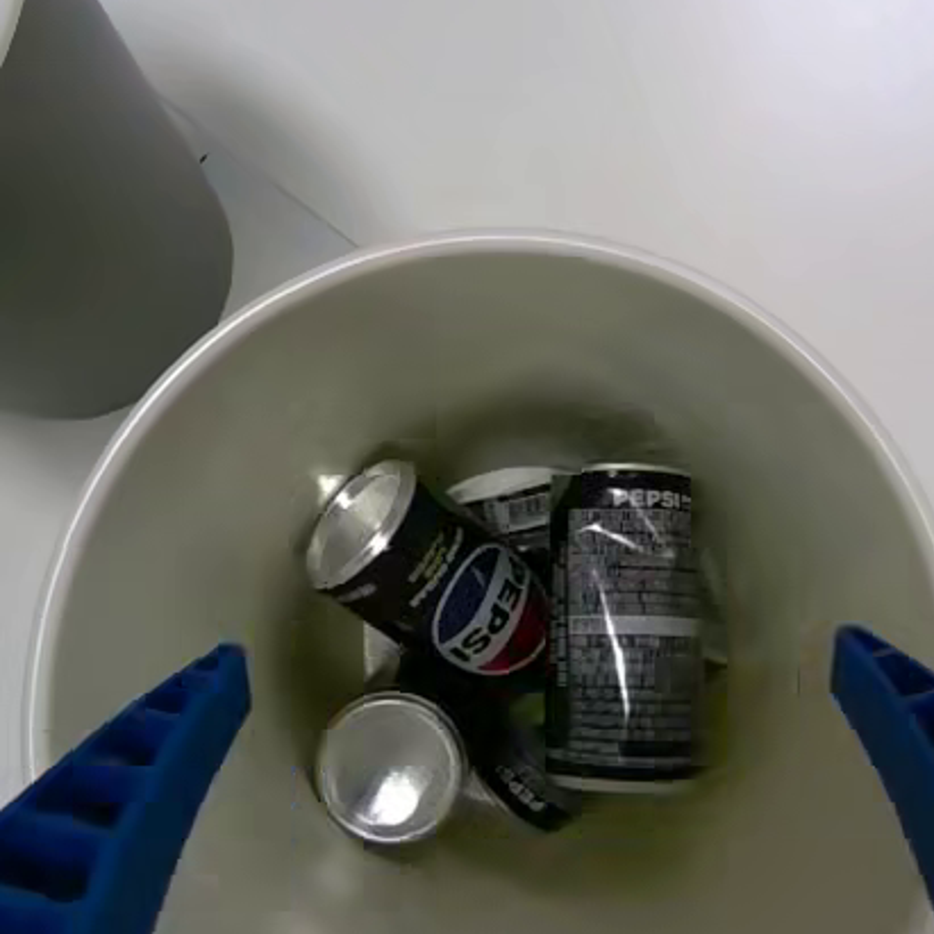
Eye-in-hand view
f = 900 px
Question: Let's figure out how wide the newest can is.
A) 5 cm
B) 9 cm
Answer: A) 5 cm

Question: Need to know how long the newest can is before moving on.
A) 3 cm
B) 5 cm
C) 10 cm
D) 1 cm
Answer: C) 10 cm

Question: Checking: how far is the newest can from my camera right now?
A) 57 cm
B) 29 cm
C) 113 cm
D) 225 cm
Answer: B) 29 cm

